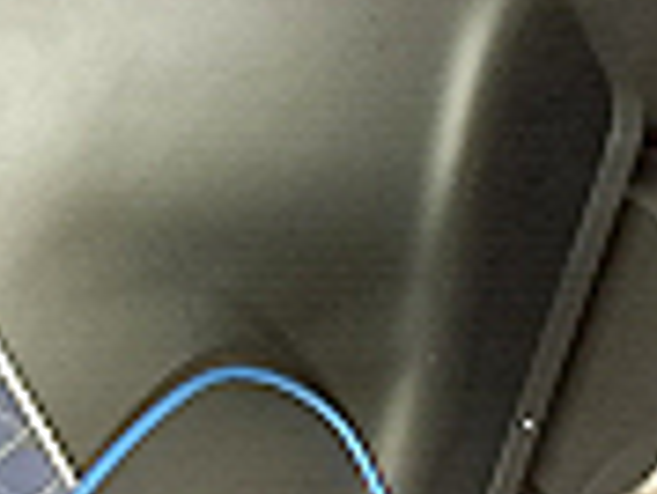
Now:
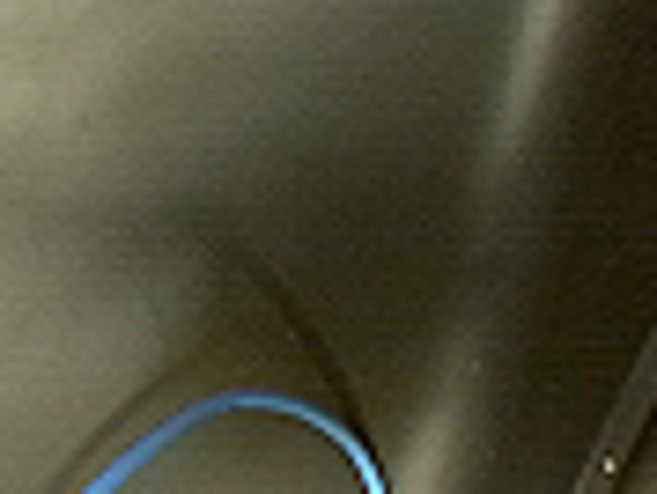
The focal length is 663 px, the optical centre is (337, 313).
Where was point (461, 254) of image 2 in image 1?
[414, 271]
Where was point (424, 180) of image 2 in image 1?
[383, 218]
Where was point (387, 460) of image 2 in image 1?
[364, 431]
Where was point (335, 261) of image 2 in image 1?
[319, 278]
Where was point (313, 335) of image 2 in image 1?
[304, 333]
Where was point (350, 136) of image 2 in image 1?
[327, 187]
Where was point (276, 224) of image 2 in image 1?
[275, 252]
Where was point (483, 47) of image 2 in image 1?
[423, 122]
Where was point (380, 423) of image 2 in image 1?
[357, 401]
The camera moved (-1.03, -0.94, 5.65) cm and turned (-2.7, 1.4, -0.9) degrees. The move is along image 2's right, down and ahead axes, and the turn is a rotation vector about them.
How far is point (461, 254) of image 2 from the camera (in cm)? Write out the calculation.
Match in image 1: (414, 271)
Lens distortion: small
With the camera's turn undone = (414, 271) rotated by (2.7, -1.4, 0.9) degrees = (399, 241)
Parallax in x = 399 − 461 = -62 px
Pixels from centre = 399 − 337 = 62 px
Depth = (focal length × move right − pixels from centre × move ahead) / parallax = (663 × (-1.03) − 62 × 5.65) / (-62) = (-682.89 − 350.3) / (-62) = -1033.19 / (-62) = 16.7 cm
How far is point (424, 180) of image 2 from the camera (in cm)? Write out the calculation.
Match in image 1: (383, 218)
Lens distortion: small
With the camera's turn undone = (383, 218) rotated by (2.7, -1.4, 0.9) degrees = (369, 187)
Parallax in x = 369 − 424 = -55 px
Pixels from centre = 369 − 337 = 32 px
Depth = (focal length × move right − pixels from centre × move ahead) / parallax = (663 × (-1.03) − 32 × 5.65) / (-55) = (-682.89 − 180.8) / (-55) = -863.69 / (-55) = 15.7 cm
